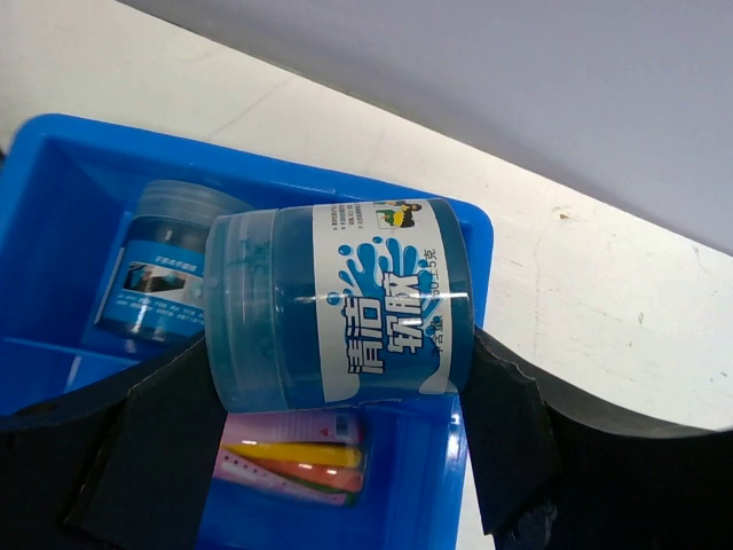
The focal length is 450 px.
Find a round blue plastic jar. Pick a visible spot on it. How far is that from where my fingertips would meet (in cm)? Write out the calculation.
Where the fingertips would meet: pixel (347, 331), depth ≈ 14.9 cm
Round blue plastic jar: pixel (154, 298), depth ≈ 18.2 cm
Ahead = object depth − fingertip depth = 18.2 − 14.9 = 3.3 cm
Right of the fingertips ≈ -8.1 cm
Down from the fingertips ≈ -1.0 cm
Total distance = √(ahead² + right² + down²) = √(3.3² + (-8.1)² + (-1.0)²) = 8.8 cm
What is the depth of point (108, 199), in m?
0.217
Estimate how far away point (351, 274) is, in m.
0.114
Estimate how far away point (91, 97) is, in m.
0.270
